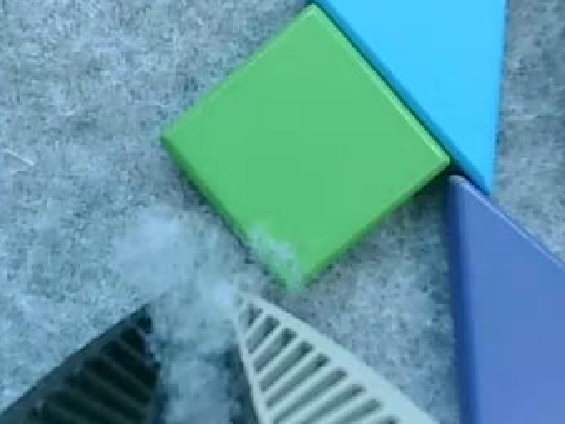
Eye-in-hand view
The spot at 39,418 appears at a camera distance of 94 mm.
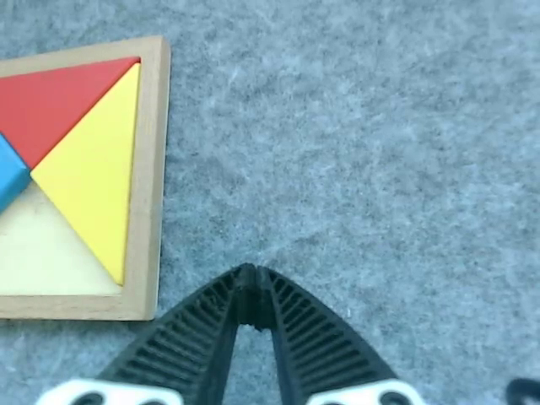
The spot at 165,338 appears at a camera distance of 90 mm.
